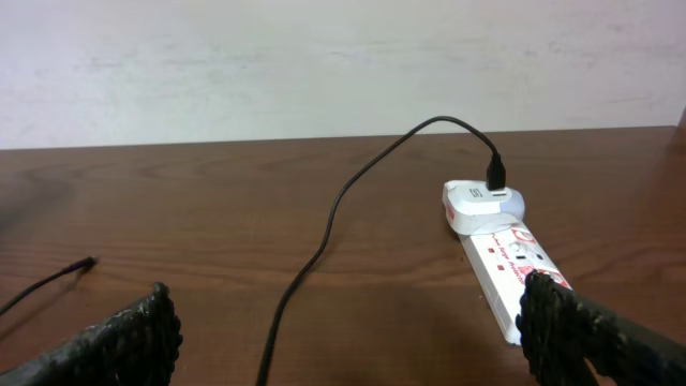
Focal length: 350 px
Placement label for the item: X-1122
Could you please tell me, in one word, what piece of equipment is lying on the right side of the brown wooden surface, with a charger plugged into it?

Extension

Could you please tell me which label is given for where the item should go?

The item should go to the place labelled X-1122.

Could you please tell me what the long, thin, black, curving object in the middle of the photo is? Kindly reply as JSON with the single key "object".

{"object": "cable"}

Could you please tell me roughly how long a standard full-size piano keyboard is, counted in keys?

A standard full-size piano keyboard is 88 keys long.

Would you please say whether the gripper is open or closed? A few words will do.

The gripper is open.

the depth at the socket near (504,257)? (in inches) Return JSON.

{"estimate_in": 11.9}

how far point (546,338) from the socket near (504,257)
(in inches) Return JSON.

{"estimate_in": 9.3}

